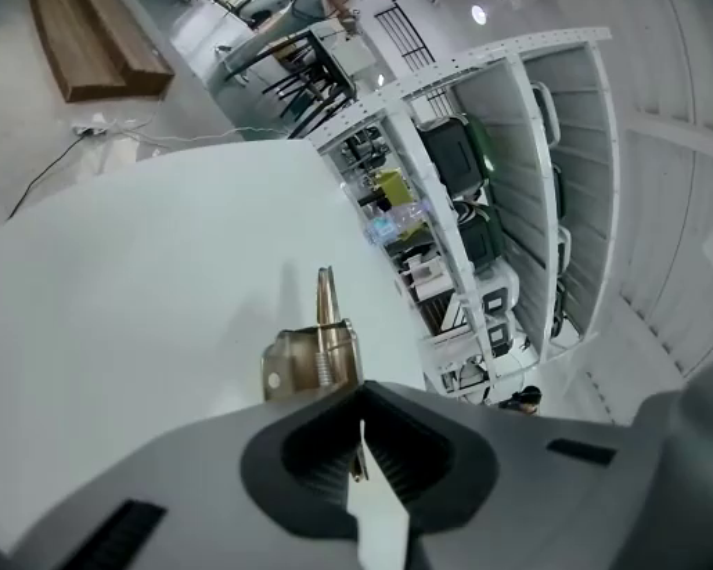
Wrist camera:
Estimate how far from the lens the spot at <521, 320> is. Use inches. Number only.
60.3
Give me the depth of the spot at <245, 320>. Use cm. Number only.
14.0
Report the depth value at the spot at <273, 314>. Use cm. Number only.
16.7
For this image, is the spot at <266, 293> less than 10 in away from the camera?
yes
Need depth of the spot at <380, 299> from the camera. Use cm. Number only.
45.1
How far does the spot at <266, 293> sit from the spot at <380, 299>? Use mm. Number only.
309
